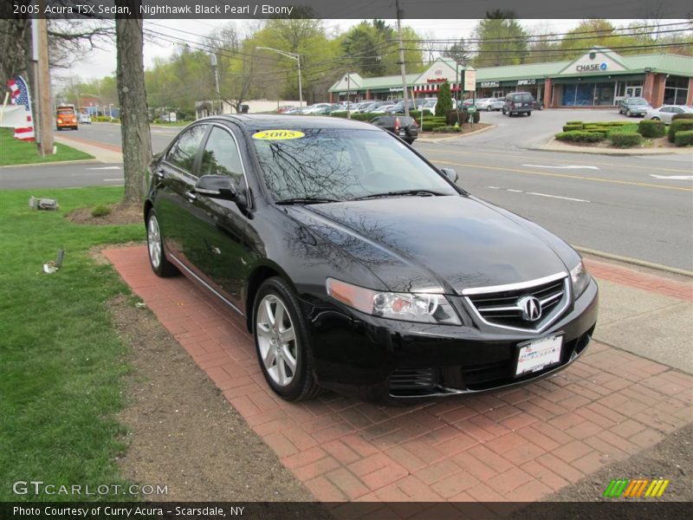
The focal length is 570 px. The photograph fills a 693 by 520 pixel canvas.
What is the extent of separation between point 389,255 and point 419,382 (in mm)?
690

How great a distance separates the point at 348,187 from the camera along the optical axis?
407cm

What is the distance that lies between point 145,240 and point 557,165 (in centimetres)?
1527

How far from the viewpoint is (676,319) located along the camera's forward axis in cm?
489

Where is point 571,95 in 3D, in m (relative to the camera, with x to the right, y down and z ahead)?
(23.90, -17.45, 60.78)

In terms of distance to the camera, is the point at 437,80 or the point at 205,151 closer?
the point at 205,151

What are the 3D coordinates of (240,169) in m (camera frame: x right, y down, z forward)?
(-0.76, -0.65, 4.09)

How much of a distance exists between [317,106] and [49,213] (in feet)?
183

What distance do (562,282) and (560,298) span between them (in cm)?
10

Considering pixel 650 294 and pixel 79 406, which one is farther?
pixel 650 294

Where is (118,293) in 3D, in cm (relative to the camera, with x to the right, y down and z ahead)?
(-217, 32, 543)

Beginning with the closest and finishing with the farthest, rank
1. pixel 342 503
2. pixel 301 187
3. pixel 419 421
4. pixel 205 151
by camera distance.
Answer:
pixel 342 503 → pixel 419 421 → pixel 301 187 → pixel 205 151

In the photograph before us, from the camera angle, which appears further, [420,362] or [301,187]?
[301,187]

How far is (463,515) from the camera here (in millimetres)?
2539

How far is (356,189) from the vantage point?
4082 millimetres

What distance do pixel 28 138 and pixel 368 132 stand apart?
21.8 metres

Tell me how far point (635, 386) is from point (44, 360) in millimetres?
3974

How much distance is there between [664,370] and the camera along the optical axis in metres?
3.98

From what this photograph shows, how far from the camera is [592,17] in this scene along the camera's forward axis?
7938 cm

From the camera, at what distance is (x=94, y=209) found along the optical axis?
880 centimetres

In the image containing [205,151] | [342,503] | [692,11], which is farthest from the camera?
[692,11]

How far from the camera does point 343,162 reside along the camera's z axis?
4.30 meters

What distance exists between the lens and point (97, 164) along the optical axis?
21.1m
